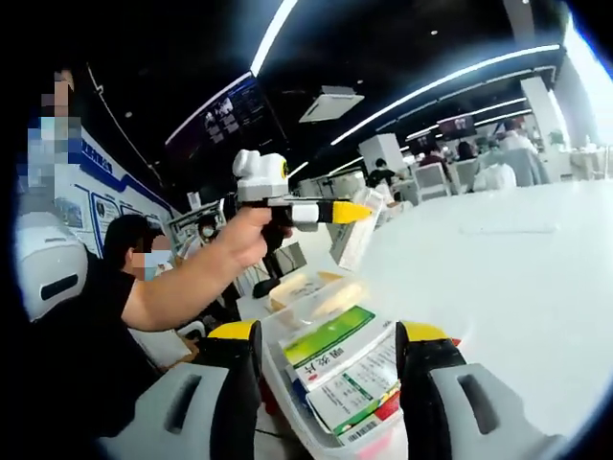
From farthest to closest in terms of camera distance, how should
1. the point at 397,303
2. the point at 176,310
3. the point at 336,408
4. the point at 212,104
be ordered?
the point at 212,104 → the point at 397,303 → the point at 176,310 → the point at 336,408

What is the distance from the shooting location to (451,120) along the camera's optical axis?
2463mm

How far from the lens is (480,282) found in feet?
0.877

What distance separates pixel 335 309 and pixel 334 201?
7.52 inches

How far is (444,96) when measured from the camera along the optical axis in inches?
139.86

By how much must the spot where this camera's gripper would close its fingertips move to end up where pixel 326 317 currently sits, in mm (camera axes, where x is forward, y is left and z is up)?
(177, 14, -78)

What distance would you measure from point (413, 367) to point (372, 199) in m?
0.226

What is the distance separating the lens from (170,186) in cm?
347.0

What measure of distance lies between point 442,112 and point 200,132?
5352 millimetres

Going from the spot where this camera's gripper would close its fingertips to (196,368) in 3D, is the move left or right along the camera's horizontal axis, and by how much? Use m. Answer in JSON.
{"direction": "left", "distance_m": 0.062}

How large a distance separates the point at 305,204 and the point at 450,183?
2.647 meters

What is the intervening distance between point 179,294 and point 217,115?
2.573 feet

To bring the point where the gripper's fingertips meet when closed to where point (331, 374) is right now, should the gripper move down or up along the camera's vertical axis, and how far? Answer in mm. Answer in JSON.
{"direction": "down", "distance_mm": 77}

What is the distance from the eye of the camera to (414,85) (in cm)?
302.3

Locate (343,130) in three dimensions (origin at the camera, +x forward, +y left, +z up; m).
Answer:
(4.506, -0.383, 2.524)

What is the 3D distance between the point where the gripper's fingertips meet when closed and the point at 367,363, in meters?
0.080

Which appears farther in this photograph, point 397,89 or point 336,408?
point 397,89

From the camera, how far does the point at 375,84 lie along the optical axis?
9.482ft

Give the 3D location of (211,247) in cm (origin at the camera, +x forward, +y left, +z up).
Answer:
(25.1, 16.3, -1.9)

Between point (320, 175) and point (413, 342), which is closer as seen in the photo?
point (413, 342)

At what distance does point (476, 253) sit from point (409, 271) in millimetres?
162

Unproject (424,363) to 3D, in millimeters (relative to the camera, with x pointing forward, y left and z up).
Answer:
(61, -38, -50)

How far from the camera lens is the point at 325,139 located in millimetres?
4666

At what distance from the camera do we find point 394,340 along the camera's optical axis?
0.178 m

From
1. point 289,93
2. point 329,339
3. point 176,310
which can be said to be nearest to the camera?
point 329,339

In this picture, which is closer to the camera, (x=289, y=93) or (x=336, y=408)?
(x=336, y=408)

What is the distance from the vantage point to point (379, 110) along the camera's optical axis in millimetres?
3935
